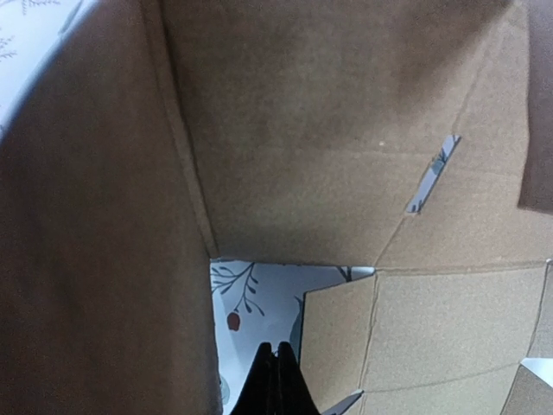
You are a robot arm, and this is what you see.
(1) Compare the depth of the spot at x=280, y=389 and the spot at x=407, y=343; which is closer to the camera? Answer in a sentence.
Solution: The spot at x=280, y=389 is in front.
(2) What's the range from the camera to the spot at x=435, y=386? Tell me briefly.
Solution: 11 centimeters or so.
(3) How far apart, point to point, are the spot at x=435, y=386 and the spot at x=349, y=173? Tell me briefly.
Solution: Around 12 centimeters, point to point.
